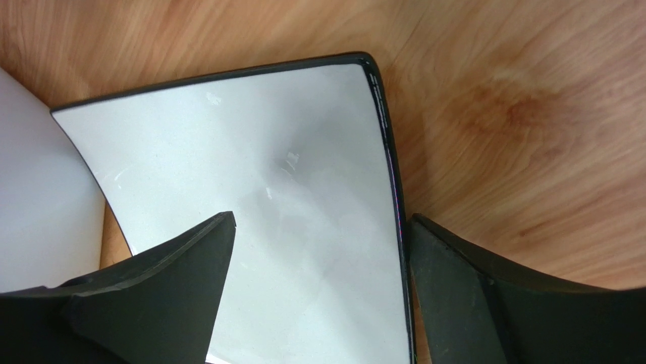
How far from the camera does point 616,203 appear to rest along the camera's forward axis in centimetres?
11.5

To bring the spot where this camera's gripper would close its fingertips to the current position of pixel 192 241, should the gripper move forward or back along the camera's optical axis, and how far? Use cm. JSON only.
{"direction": "back", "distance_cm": 4.4}

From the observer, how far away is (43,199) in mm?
207

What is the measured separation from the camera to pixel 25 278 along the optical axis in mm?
204

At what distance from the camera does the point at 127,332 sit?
6.8 centimetres

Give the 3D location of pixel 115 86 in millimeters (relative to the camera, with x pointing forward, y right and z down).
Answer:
(212, -134, -62)

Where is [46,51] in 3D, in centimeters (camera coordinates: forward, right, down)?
(23.0, -19.5, -9.2)

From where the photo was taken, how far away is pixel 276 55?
0.15m

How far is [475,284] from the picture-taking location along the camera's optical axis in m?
0.08

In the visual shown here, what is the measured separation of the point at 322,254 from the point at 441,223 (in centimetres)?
6.5

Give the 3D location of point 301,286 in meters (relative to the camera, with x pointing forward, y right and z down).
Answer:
(0.196, -0.011, 0.064)

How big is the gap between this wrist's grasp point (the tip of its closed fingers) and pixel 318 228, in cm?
2.4

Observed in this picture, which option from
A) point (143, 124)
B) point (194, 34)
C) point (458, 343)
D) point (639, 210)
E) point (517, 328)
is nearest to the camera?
point (517, 328)

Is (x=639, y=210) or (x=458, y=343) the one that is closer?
(x=458, y=343)

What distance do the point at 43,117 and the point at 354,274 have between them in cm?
23.3

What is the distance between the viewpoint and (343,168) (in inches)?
5.91

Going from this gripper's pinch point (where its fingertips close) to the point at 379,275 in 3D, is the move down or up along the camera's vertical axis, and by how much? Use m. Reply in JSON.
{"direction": "down", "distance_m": 0.031}

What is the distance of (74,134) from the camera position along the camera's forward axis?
0.746ft

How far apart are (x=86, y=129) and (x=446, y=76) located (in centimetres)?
23.1

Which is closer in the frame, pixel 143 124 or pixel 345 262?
pixel 345 262

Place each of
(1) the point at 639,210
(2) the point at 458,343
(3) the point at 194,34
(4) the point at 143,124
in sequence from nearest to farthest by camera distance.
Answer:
1. (2) the point at 458,343
2. (1) the point at 639,210
3. (3) the point at 194,34
4. (4) the point at 143,124

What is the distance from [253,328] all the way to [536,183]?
200mm

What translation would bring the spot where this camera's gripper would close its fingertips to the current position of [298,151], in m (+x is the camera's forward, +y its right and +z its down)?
(0.008, -0.009, -0.031)

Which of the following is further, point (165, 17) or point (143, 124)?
point (143, 124)

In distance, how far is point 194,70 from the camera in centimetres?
17.6

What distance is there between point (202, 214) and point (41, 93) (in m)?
0.18

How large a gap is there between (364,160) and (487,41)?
0.06 m
